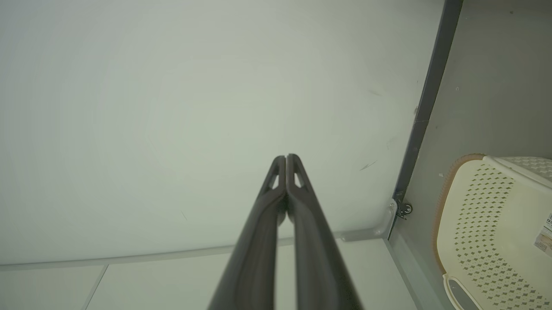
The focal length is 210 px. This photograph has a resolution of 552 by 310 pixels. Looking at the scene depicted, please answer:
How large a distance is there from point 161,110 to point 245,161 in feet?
0.88

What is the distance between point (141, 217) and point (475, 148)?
1.02 metres

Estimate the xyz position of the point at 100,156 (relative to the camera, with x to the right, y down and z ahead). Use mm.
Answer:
(-514, 13, 610)

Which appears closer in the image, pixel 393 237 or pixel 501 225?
pixel 501 225

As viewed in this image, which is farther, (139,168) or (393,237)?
(393,237)

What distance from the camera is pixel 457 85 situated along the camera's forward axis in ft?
1.63

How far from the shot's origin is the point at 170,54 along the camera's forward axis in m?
0.47

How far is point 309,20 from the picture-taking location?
0.45 m

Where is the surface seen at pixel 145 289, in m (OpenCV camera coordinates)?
(-0.485, 0.510, 0.767)

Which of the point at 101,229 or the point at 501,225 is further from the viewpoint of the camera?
the point at 101,229

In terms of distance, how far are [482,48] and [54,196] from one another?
125.9cm

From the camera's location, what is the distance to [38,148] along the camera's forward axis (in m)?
0.58

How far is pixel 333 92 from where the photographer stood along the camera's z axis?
0.55 m

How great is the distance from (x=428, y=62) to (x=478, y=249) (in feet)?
1.47

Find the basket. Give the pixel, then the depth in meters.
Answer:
(492, 232), 0.430 meters

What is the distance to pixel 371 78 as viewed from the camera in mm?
535

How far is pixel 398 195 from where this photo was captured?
0.78 m

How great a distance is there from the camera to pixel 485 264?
16.64 inches
